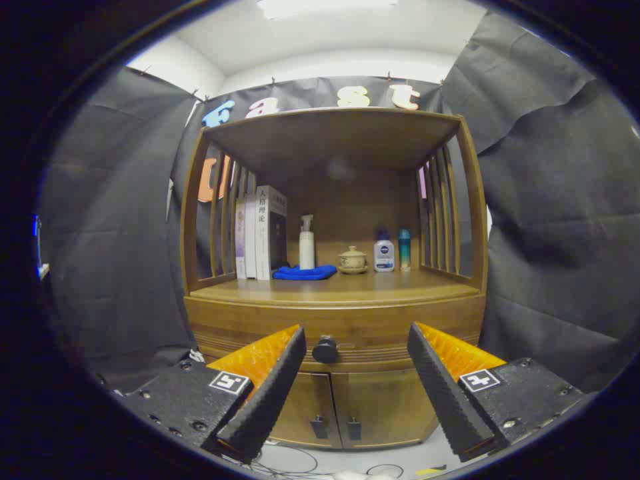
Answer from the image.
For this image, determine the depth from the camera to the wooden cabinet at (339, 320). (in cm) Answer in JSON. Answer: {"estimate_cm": 29.6}
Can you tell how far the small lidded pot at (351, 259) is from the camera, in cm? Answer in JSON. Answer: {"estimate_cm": 57.4}
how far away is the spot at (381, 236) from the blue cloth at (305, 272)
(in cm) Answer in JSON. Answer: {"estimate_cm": 25.7}
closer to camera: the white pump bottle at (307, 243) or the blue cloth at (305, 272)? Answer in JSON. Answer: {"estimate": "blue cloth"}
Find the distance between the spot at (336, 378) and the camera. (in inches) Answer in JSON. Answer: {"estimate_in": 11.0}
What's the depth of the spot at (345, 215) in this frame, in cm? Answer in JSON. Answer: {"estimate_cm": 65.7}
